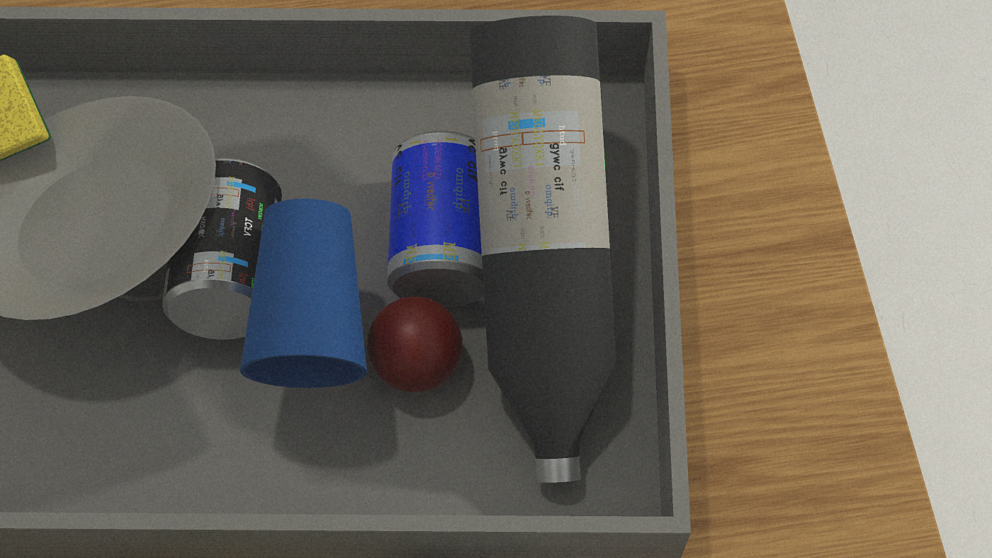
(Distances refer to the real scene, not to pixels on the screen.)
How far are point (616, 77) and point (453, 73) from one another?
128mm

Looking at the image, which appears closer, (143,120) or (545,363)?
(545,363)

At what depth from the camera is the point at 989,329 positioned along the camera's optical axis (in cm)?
190.8

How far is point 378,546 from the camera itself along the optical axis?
1019 mm

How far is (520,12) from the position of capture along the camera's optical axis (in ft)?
3.792

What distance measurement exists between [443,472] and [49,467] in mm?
274

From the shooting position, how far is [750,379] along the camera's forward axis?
111.1 cm

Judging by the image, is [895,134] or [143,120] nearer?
[143,120]

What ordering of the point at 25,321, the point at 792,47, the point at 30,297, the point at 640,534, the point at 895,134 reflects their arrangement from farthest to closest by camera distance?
the point at 895,134 > the point at 792,47 > the point at 25,321 > the point at 30,297 > the point at 640,534

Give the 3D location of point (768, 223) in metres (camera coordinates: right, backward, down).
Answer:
(0.204, -1.165, -0.042)

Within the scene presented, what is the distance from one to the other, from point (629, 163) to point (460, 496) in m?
0.292

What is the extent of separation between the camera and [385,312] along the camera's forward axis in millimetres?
1069

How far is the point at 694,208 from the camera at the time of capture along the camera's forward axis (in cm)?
117.0

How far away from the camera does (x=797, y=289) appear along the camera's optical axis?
3.744 ft

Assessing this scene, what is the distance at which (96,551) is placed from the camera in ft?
3.394

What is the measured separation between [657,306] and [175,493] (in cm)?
36.1

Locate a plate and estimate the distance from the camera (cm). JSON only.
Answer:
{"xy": [99, 204], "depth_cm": 110.8}

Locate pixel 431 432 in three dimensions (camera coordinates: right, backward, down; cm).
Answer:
(-4.5, -109.0, 10.8)
